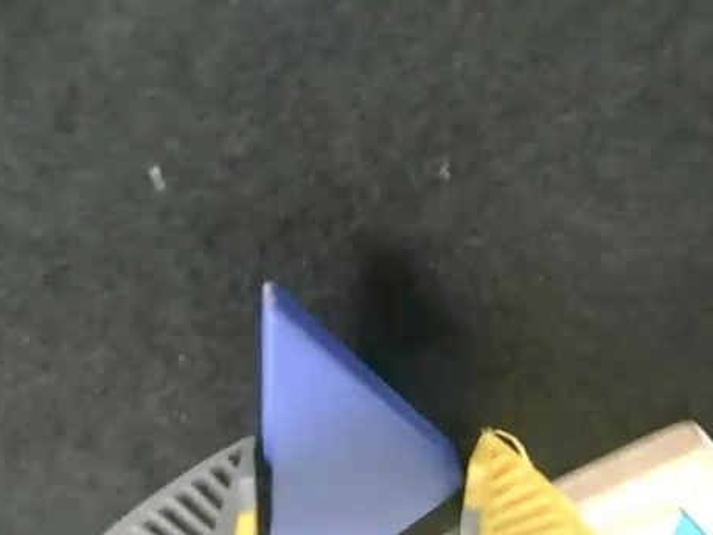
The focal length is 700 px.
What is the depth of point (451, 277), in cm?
11.6
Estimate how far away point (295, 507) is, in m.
0.134
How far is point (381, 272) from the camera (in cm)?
11.7
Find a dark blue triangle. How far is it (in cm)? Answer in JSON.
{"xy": [325, 397], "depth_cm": 12.1}
